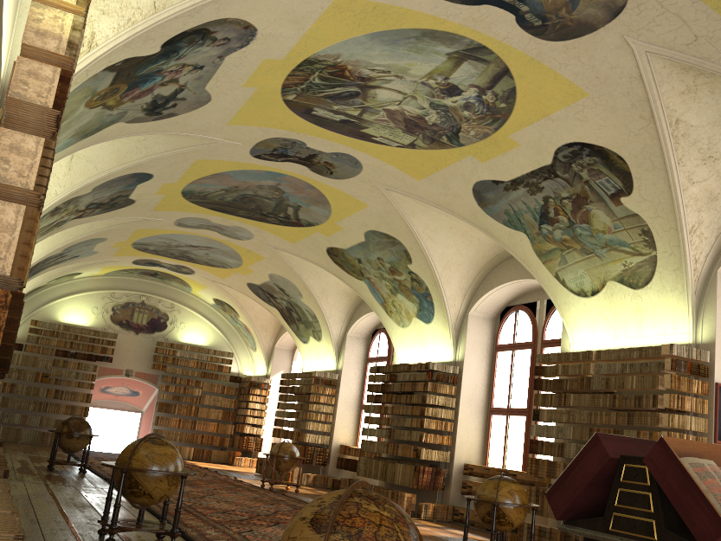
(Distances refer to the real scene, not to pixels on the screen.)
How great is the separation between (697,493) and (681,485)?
0.14 metres

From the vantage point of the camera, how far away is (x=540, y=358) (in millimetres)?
15397

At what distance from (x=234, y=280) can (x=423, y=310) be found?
11.2 metres

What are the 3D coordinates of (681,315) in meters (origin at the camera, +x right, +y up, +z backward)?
(5.65, -0.79, -13.31)

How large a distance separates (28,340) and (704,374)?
26.6 meters

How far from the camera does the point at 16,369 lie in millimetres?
30890

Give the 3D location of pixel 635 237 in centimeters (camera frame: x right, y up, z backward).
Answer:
(491, 59, -1353)

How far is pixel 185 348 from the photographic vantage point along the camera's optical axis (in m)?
33.8

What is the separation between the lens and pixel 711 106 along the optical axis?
35.9 ft

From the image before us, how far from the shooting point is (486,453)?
64.0ft

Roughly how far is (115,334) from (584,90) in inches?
1013

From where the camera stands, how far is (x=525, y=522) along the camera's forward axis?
47.1 feet

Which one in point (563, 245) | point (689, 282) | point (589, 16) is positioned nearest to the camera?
point (589, 16)

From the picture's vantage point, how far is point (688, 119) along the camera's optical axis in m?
11.2

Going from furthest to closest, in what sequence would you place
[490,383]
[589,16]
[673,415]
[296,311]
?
[296,311], [490,383], [673,415], [589,16]

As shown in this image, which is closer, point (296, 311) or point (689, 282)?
point (689, 282)

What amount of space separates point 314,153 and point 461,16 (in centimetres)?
647

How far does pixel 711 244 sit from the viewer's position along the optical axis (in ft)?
42.5

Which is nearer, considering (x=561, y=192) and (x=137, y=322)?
(x=561, y=192)

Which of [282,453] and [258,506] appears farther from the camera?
[282,453]

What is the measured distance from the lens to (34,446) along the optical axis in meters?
29.5

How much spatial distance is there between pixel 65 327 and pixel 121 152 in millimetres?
18292

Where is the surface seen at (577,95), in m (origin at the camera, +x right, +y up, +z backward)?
(3.35, 2.69, -11.70)
